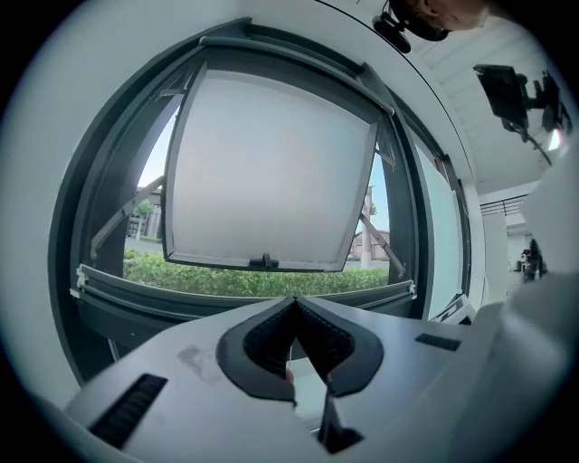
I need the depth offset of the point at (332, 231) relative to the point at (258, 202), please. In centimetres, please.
approximately 13.2 cm
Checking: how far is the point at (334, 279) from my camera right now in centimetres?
approximately 151.8 cm
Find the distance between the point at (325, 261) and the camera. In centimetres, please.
approximately 64.5 cm
